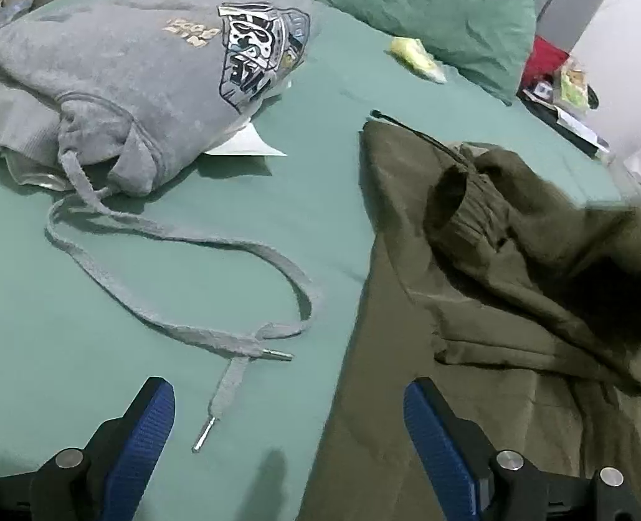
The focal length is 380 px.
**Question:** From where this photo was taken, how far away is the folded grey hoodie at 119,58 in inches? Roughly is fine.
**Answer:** 8

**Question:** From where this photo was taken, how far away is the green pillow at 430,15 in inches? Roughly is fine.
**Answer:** 32

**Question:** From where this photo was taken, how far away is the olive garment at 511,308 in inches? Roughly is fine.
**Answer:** 11

